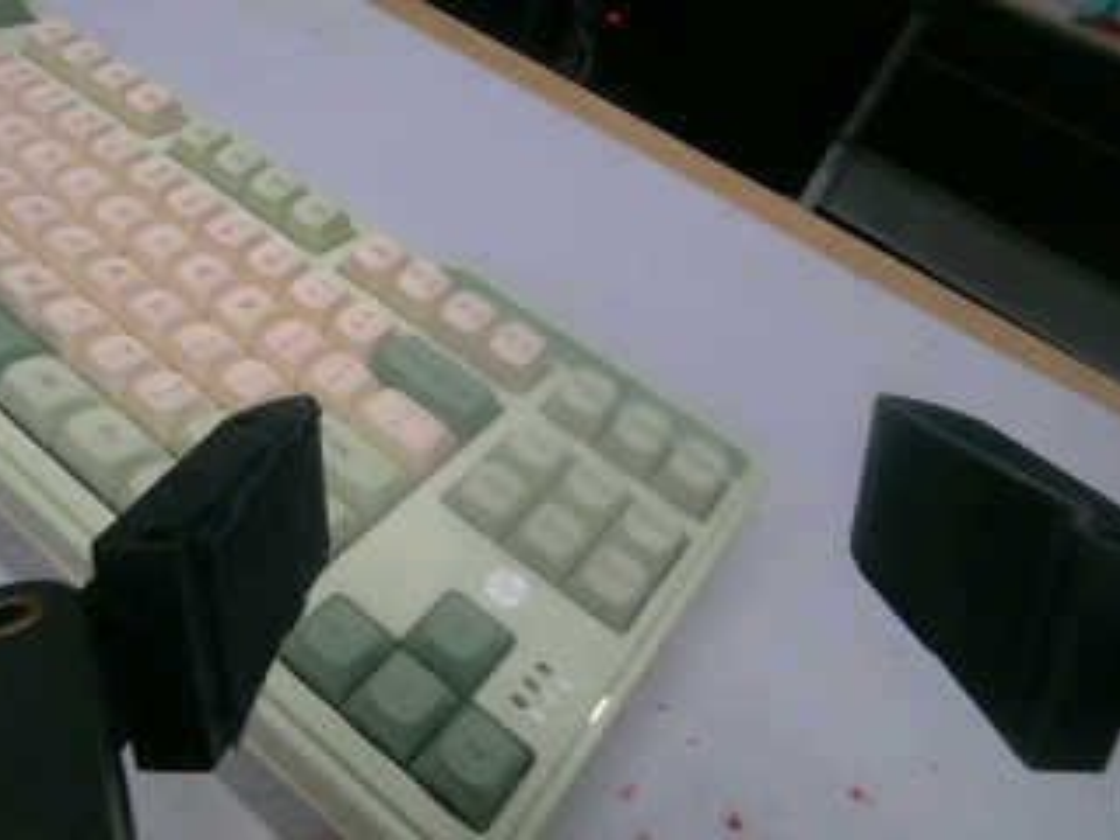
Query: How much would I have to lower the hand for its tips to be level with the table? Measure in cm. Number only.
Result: 10.4
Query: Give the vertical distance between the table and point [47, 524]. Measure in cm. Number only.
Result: 1.8
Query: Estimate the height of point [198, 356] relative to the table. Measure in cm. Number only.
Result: 3.1
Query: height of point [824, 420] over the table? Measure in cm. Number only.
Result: 0.0
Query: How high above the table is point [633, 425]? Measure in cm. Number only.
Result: 3.9
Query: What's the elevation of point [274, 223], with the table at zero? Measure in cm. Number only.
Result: 3.0
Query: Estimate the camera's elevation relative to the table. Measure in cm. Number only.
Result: 18.2
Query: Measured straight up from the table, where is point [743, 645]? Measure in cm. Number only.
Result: 0.0
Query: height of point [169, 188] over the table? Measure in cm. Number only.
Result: 3.4
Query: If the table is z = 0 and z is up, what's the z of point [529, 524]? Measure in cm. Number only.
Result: 3.2
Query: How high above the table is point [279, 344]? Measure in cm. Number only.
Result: 3.1
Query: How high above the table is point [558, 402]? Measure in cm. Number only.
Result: 3.5
